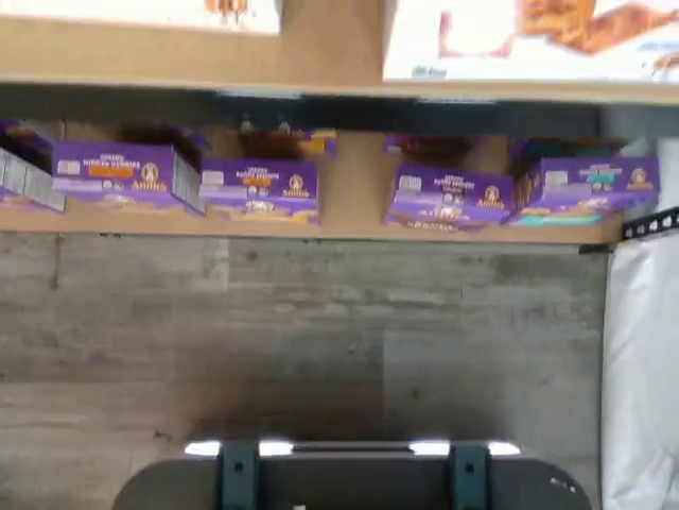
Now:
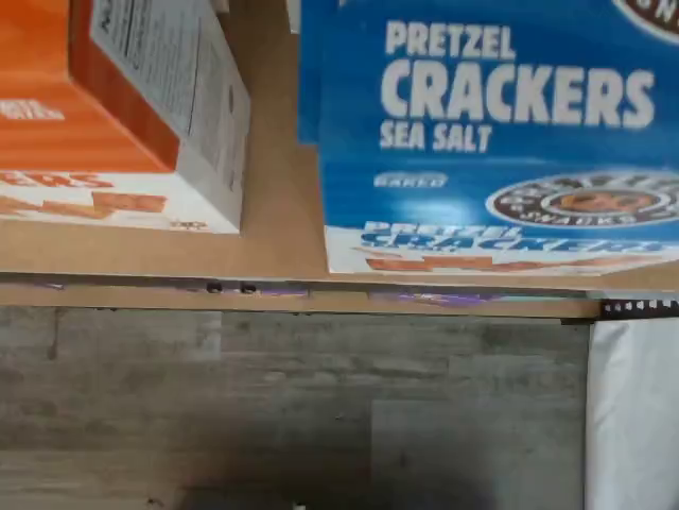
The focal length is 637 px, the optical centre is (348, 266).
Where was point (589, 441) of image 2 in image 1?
[606, 372]
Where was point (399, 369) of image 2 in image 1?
[412, 300]
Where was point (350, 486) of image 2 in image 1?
[362, 417]
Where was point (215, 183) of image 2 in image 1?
out of view
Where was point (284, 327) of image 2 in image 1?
[294, 258]
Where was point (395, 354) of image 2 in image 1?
[407, 285]
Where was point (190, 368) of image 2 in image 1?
[197, 299]
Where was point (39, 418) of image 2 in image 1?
[42, 349]
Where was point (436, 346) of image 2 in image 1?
[450, 277]
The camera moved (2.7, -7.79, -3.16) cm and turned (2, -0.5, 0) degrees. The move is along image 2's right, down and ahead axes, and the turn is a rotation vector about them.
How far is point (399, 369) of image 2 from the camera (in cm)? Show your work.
In image 1: (412, 300)
Lens distortion: small
Without the rotation = (412, 300) rotated by (-2, 0.5, 0) degrees = (418, 322)
Disparity in y = 322 - 369 = -47 px
Pixels from centre = 322 - 266 = 56 px
Depth = (focal length × move down - pixels from centre × move ahead) / disparity = (637 × (-7.79) - 56 × (-3.16)) / (-47) = (-4962.23 - (-176.96)) / (-47) = -4785.27 / (-47) = 101.8 cm
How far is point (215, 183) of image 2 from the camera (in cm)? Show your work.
In image 1: out of view, so can't triangulate
Depth ≈ 26.1 cm
